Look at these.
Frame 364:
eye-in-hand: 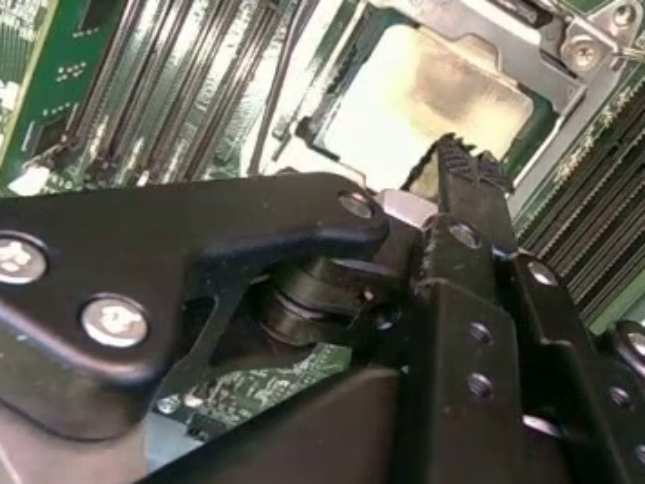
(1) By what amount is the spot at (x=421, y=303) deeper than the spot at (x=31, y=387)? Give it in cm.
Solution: Around 2.7 centimetres, I think.
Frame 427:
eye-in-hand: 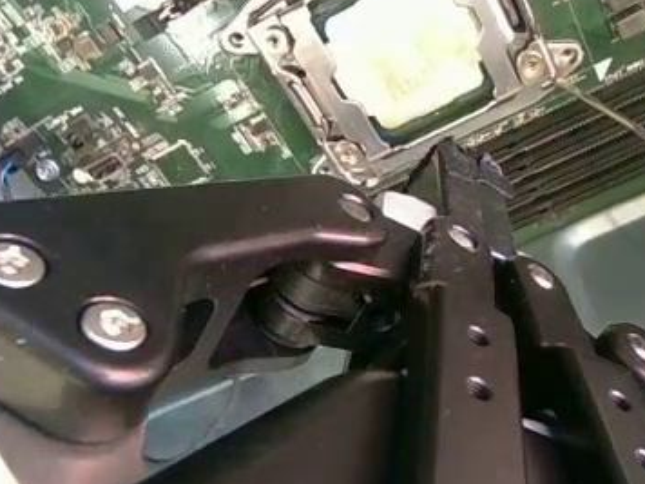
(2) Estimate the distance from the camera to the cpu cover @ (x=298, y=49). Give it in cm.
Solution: Around 23.1 centimetres.
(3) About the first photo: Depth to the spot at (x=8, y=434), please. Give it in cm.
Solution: The camera is 6.9 centimetres from the spot at (x=8, y=434).
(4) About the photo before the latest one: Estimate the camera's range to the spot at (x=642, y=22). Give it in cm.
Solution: It's roughly 16.8 centimetres from the lens.
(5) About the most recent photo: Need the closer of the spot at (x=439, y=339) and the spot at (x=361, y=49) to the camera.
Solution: That would be the spot at (x=439, y=339).
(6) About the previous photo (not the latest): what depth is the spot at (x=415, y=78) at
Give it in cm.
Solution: 17.4 centimetres, roughly.
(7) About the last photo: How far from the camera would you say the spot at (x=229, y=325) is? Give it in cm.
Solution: 10.8 centimetres, roughly.
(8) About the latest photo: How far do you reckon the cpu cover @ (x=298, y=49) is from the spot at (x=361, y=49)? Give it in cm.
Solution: It's about 2.0 centimetres.
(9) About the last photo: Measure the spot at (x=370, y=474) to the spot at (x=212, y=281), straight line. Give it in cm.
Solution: About 3.2 centimetres.
